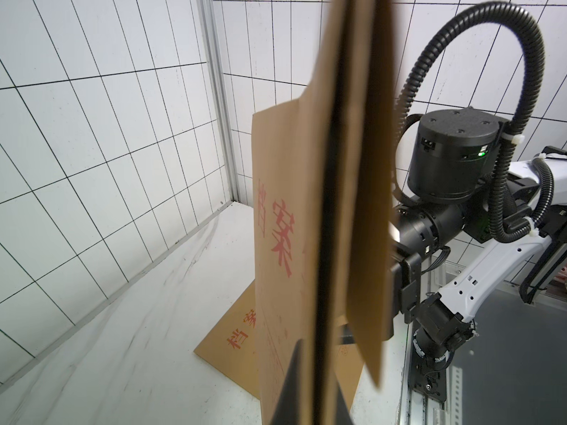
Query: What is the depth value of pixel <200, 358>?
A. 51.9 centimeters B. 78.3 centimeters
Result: A. 51.9 centimeters
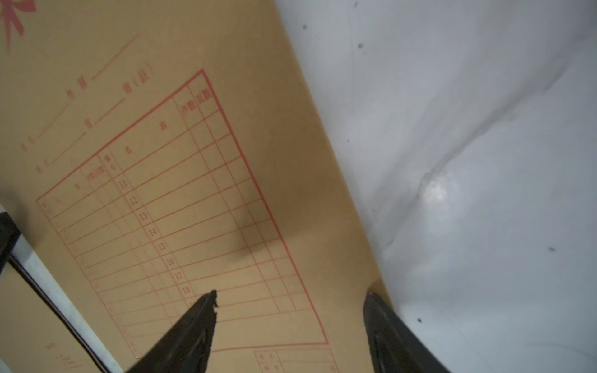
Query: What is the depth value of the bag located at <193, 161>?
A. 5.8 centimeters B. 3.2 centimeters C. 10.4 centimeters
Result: C. 10.4 centimeters
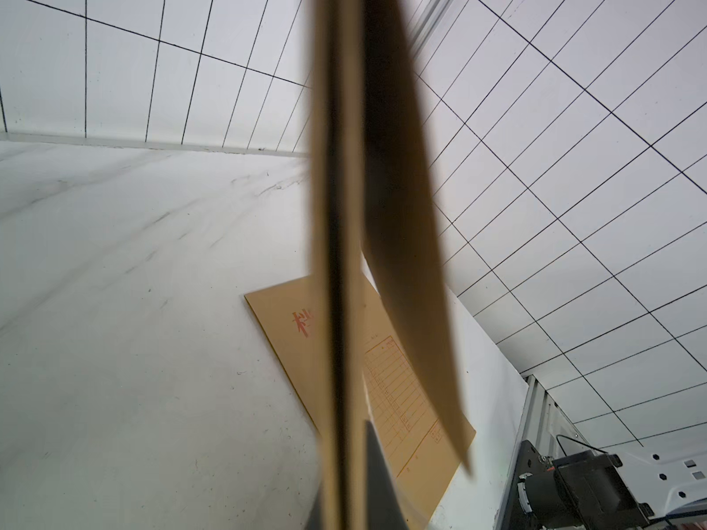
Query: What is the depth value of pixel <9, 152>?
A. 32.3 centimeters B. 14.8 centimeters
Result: A. 32.3 centimeters
